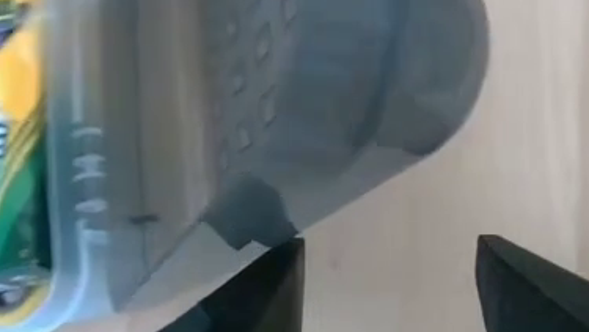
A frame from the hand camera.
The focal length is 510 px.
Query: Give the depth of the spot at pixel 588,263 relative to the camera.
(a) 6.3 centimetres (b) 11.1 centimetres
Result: (b)
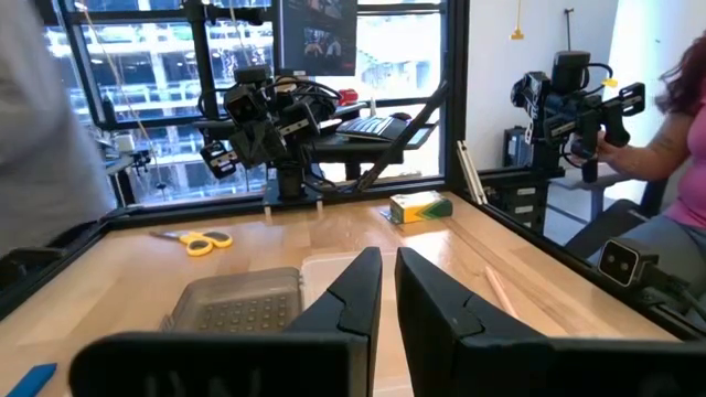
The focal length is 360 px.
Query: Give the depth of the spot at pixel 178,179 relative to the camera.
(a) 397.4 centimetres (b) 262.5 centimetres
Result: (b)
